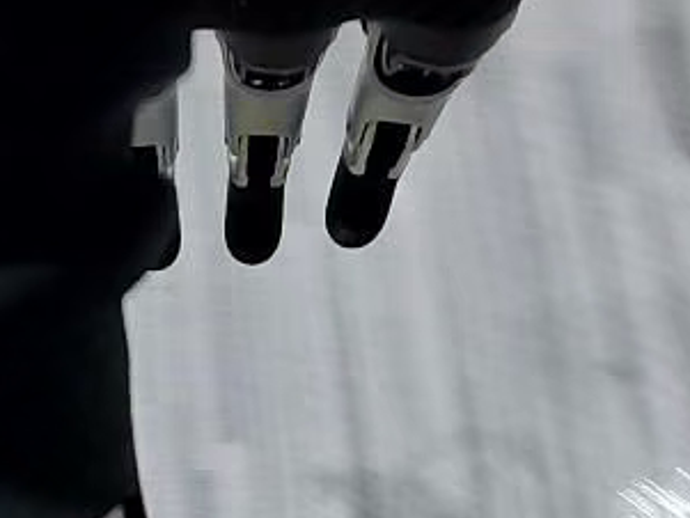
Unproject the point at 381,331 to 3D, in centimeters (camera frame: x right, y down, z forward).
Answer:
(3.3, 6.8, 65.7)

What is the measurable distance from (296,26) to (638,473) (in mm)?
579

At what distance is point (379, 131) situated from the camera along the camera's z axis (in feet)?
0.446

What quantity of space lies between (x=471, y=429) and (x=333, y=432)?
0.122 metres

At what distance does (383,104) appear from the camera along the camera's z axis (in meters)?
0.123

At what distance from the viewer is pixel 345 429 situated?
636 mm

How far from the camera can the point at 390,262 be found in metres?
0.675

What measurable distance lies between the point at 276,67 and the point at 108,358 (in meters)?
0.057

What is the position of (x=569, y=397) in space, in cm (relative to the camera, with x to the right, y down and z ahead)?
(18.1, 11.6, 59.8)

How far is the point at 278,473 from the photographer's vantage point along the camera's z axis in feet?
2.111

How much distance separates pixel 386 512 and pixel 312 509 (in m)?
0.069

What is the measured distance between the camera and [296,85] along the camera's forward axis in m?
0.119

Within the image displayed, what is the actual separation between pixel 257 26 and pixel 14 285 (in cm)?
3.8

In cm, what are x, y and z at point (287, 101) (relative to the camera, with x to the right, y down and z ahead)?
(-1.1, -2.7, 12.7)

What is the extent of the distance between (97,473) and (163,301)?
27.98 inches

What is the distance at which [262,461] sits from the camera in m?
0.653

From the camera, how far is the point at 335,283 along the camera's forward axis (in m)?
0.683

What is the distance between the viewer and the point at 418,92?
0.370 feet
